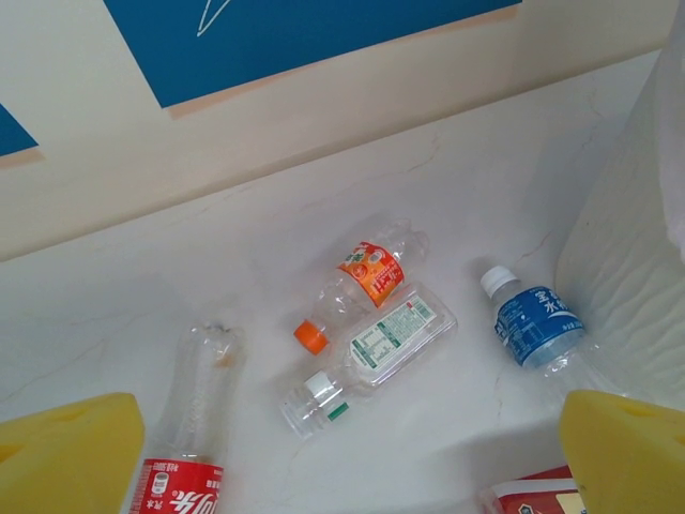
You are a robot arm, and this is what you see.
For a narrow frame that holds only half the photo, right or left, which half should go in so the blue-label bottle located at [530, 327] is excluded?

Left.

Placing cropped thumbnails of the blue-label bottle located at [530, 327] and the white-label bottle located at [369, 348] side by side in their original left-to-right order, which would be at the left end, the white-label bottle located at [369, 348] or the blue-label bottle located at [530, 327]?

The white-label bottle.

